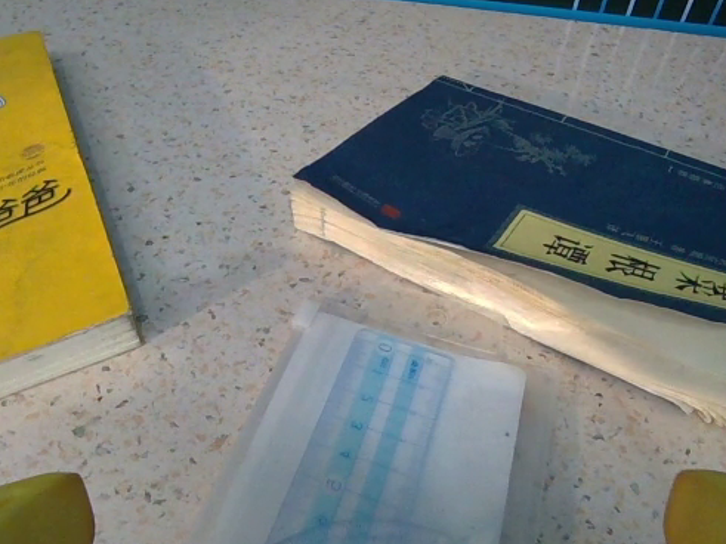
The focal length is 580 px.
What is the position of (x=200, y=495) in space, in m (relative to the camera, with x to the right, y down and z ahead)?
(-0.046, 0.064, 0.163)

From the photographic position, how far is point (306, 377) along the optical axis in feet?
0.623

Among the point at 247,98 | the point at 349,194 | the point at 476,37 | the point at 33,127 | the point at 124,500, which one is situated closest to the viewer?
the point at 124,500

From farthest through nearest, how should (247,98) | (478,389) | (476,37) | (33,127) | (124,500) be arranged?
(476,37)
(247,98)
(33,127)
(478,389)
(124,500)

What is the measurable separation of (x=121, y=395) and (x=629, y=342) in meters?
0.165

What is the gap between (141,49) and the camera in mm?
339

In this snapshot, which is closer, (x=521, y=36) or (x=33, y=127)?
(x=33, y=127)

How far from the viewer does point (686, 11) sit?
1.298 ft

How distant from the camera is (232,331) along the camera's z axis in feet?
0.663

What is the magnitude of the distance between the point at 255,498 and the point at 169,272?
9.7 centimetres

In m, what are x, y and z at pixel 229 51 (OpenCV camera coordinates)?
(-0.077, -0.129, 0.340)

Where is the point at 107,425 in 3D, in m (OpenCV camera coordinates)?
(-0.079, 0.047, 0.177)

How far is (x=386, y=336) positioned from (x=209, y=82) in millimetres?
192

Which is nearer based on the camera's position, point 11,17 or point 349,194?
point 349,194

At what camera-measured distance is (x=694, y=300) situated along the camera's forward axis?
18.9 cm

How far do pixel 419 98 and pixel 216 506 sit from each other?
0.209 m

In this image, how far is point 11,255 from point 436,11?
0.985ft

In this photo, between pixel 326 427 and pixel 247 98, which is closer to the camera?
pixel 326 427

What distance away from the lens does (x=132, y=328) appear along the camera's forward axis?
0.624 feet

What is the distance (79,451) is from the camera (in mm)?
171

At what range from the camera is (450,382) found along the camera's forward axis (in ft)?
0.623

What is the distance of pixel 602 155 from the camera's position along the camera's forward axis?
0.262 metres

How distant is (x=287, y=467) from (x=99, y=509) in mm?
53
